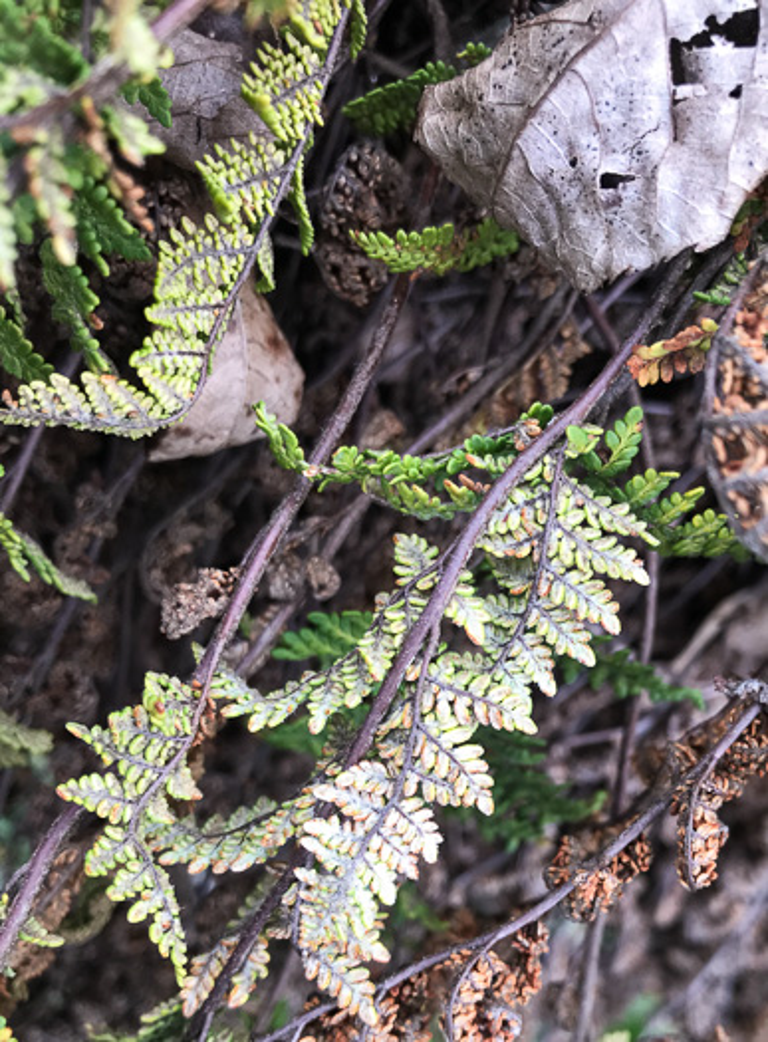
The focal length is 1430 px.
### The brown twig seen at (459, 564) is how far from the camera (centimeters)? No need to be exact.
About 20 cm.

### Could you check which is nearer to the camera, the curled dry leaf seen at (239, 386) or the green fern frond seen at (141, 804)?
Going with the green fern frond.

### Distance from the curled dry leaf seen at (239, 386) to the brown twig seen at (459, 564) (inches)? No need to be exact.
That's roughly 2 in.

